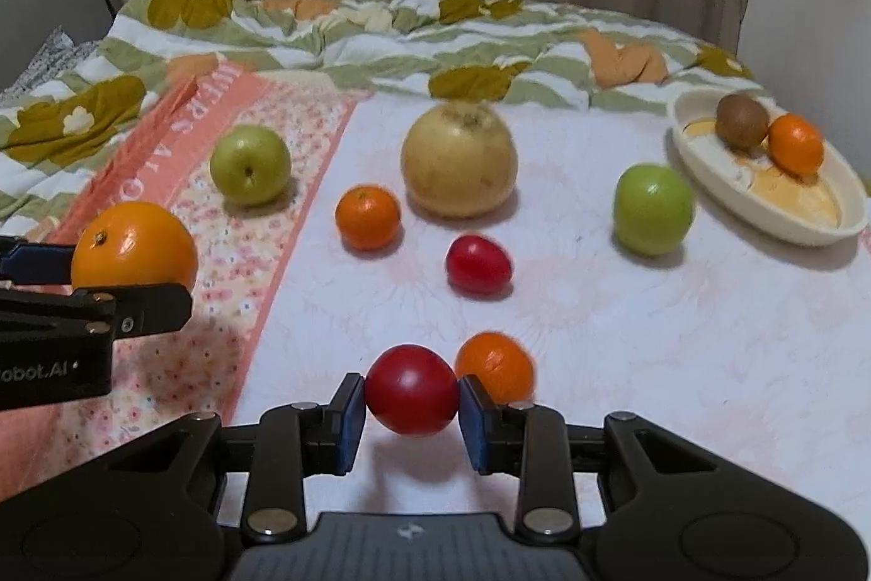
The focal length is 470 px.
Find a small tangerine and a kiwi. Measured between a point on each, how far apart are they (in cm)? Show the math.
Small tangerine: at (500, 365), depth ≈ 18.1 cm
Kiwi: at (740, 121), depth ≈ 30.4 cm
Gap across the image ≈ 29.1 cm
Depth gap = 30.4 - 18.1 = 12.3 cm
Straight-line distance = √(gap across the image² + depth gap²) = √(29.1² + 12.3²) = 31.6 cm
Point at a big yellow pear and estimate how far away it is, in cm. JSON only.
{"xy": [459, 161], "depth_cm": 24.8}
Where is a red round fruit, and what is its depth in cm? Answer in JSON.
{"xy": [412, 391], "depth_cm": 13.4}
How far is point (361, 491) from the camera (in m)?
0.18
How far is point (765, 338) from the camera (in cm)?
21.0
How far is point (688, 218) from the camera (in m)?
0.23
